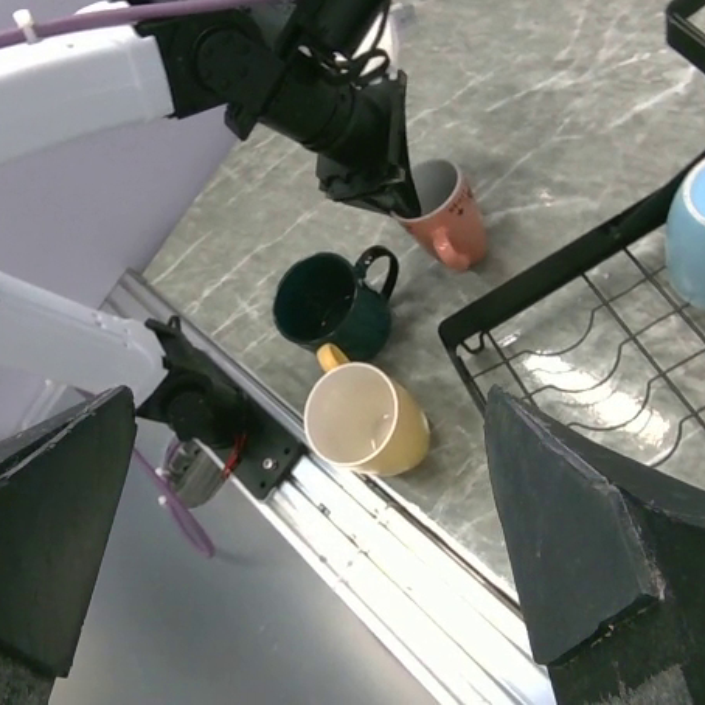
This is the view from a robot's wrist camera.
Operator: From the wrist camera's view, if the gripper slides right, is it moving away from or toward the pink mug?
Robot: Toward
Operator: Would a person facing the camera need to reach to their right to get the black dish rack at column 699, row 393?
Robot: No
